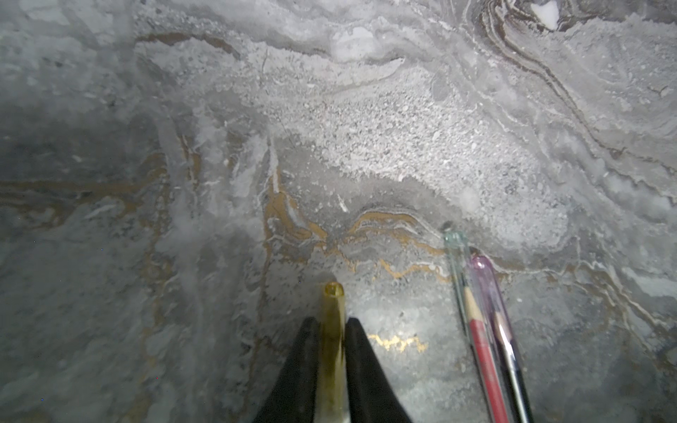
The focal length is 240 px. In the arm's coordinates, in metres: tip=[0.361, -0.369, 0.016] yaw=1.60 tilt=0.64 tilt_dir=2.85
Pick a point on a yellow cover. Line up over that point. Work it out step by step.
Yellow cover: at (333, 298)
Where the gripper would land: (333, 334)
Gap right in the image ≈ -0.001 m
Gap up in the image ≈ 0.014 m
Image right, in the arm's axes = (cos(yaw), sin(yaw)) = (cos(1.60), sin(1.60)) = (-0.029, 1.000)
Image up, in the arm's axes = (-sin(yaw), cos(yaw)) = (-1.000, -0.029)
Move = gap right × image right + gap up × image up = -0.001 × (-0.029, 1.000) + 0.014 × (-1.000, -0.029) = (-0.014, -0.001) m
New position = tip + move = (0.361, -0.369) + (-0.014, -0.001) = (0.347, -0.370) m
Distance to move = √((-0.014)² + (-0.001)²) = 0.014 m
Lined up before moving (within 0.02 m)? 0.014 < 0.02, so yes
